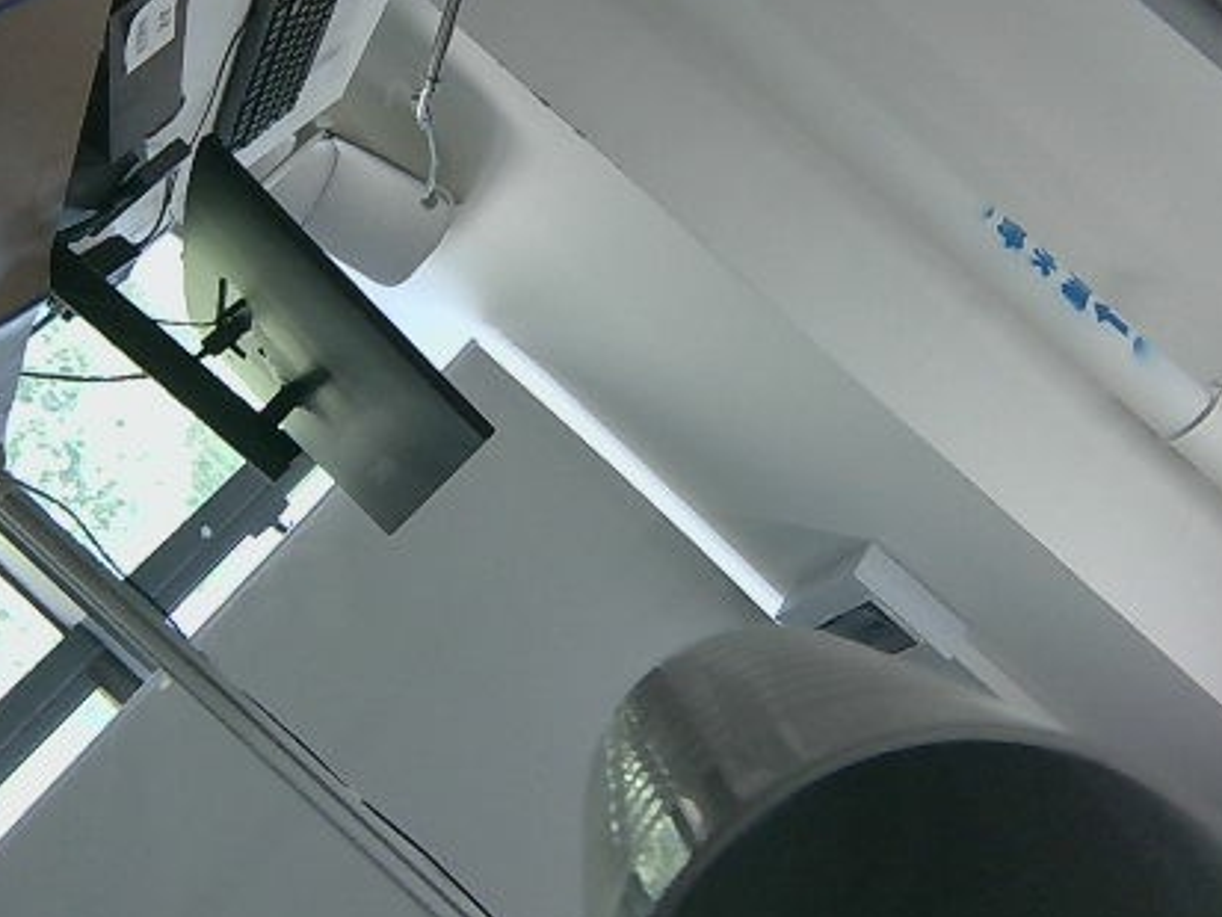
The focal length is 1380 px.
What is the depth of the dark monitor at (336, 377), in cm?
117.4
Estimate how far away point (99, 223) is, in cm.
128.1
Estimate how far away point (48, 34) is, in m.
0.79
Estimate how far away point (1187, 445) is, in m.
2.44
